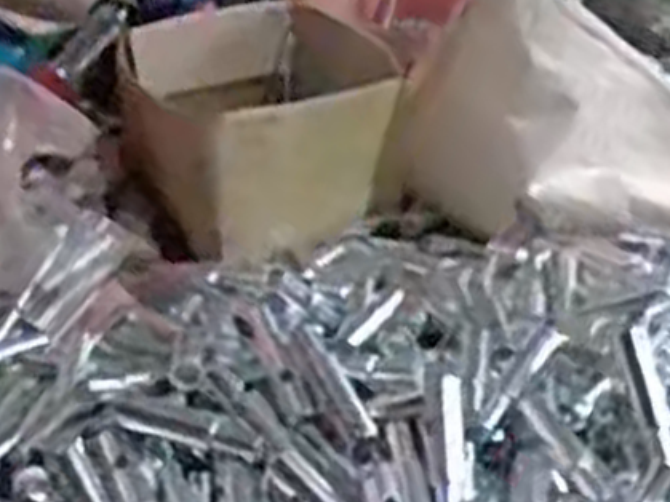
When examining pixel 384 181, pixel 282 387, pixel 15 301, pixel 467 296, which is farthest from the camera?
pixel 384 181

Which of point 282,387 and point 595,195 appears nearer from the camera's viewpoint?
point 282,387

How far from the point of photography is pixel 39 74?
0.81m

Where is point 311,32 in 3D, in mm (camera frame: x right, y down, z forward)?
(-16, -147, 864)

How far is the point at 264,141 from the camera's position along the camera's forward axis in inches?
29.32

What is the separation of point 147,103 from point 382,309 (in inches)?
13.83

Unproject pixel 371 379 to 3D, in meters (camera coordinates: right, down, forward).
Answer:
(0.012, 0.043, 0.430)

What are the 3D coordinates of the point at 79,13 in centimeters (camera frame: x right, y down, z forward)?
(-15.9, -14.7, 79.7)

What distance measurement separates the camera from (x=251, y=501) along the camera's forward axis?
40.2 cm

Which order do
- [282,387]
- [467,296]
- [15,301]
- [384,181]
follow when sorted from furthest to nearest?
[384,181], [15,301], [467,296], [282,387]

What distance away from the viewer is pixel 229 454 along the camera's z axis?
41.1 centimetres

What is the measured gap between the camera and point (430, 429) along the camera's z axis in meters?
0.41

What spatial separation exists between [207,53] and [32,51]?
0.355 ft

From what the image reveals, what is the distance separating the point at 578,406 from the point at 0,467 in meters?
0.20

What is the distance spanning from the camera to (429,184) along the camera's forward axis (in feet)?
2.50

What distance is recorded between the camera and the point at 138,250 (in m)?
0.67

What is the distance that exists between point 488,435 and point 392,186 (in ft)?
1.11

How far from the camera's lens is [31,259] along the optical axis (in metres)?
0.62

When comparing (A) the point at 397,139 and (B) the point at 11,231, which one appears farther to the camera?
(A) the point at 397,139

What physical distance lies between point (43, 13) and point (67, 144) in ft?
0.51

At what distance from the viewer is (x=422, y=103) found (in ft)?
2.46

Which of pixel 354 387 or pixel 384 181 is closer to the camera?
pixel 354 387

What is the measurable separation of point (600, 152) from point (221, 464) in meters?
0.32
